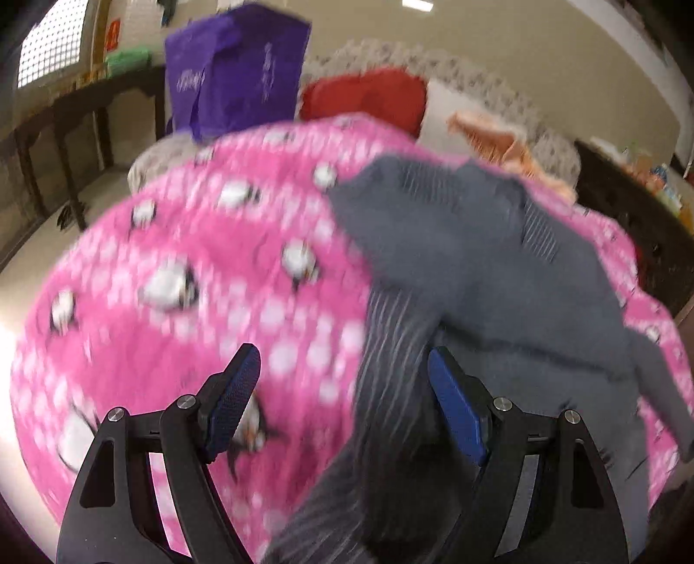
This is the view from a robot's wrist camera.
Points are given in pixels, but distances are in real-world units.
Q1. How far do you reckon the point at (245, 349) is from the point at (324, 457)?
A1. Roughly 84 millimetres

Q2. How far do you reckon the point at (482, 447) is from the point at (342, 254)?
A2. Roughly 208 millimetres

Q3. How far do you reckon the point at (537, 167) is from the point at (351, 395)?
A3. Roughly 877 millimetres

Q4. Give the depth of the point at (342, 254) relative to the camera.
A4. Roughly 247 millimetres

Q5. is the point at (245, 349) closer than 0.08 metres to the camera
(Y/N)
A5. N

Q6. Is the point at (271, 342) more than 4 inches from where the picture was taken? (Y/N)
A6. Y

